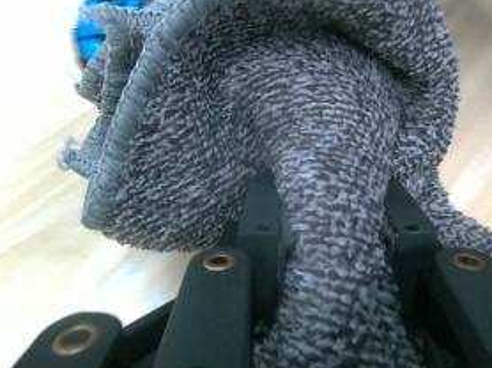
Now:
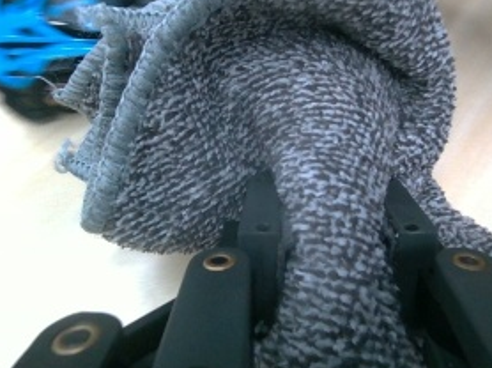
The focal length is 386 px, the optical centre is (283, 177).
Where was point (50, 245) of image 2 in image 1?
hidden
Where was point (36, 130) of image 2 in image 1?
hidden
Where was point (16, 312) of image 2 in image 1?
[110, 274]
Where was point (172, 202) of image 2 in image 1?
moved
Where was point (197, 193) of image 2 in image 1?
moved
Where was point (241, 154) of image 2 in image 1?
moved
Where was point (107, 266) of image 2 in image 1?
hidden
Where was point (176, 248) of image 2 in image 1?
on the gripper
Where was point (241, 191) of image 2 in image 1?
moved
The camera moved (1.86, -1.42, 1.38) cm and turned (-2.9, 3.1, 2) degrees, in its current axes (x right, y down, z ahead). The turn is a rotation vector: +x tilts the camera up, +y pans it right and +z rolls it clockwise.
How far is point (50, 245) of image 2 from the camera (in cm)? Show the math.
Same point in image 1: hidden, so can't triangulate
Depth ≈ 14.0 cm
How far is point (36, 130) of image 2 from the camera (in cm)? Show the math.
Same point in image 1: hidden, so can't triangulate
Depth ≈ 15.7 cm
